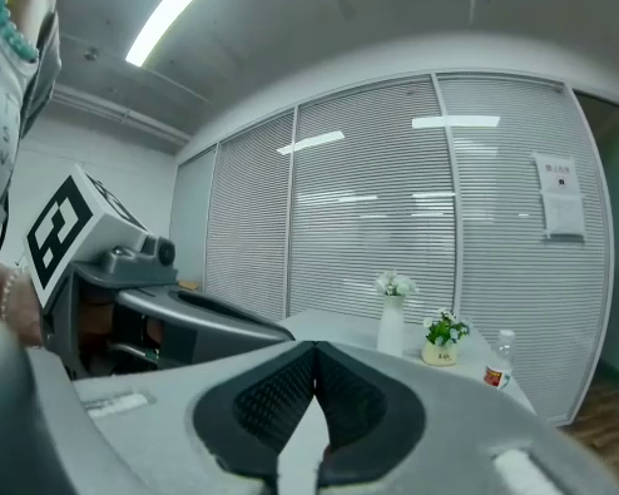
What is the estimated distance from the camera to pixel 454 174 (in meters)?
0.882

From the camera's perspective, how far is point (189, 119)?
8.364ft

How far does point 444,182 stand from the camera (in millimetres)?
934

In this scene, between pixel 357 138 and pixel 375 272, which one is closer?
pixel 375 272

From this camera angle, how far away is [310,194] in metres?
1.361

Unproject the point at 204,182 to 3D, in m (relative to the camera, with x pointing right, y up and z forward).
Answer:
(-1.296, 0.802, 2.110)

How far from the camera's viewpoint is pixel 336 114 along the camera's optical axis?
1299mm

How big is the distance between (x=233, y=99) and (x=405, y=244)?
8.608 ft

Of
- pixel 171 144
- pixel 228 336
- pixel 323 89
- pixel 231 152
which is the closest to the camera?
pixel 228 336

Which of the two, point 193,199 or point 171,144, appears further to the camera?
point 171,144

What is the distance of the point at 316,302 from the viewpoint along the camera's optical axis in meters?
1.288

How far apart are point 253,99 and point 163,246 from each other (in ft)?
7.949

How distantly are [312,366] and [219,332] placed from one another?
0.056m

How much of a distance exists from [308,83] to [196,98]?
1948 millimetres

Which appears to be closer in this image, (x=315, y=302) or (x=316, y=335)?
(x=316, y=335)

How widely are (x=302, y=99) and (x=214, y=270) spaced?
1860 millimetres

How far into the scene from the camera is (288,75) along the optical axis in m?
1.567

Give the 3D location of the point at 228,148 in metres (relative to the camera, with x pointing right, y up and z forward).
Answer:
(-0.930, 1.128, 1.930)

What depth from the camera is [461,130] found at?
86.7 cm

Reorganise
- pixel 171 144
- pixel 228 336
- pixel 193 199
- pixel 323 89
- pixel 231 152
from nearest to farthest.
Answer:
pixel 228 336 → pixel 323 89 → pixel 231 152 → pixel 193 199 → pixel 171 144

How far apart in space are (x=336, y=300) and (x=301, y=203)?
0.741 meters

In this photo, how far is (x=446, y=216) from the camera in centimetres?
92.5

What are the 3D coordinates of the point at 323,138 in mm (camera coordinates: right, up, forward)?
(107, 844, 1336)
